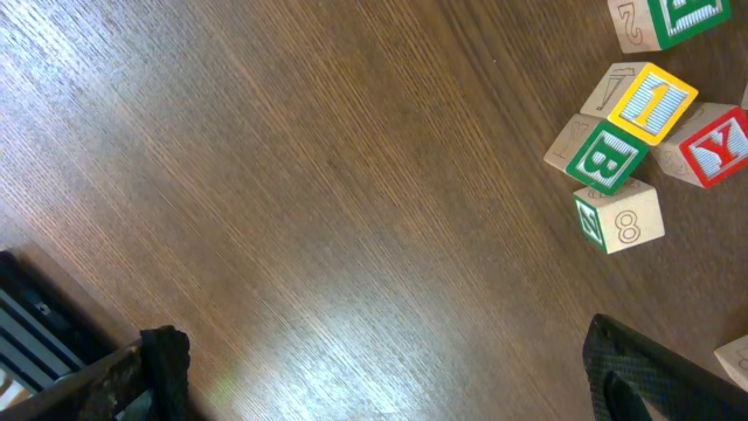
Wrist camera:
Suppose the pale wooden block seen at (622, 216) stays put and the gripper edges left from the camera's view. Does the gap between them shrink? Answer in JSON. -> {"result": "no"}
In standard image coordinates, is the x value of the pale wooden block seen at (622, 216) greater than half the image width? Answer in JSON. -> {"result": "yes"}
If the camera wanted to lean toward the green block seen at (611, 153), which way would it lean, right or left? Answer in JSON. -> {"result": "right"}
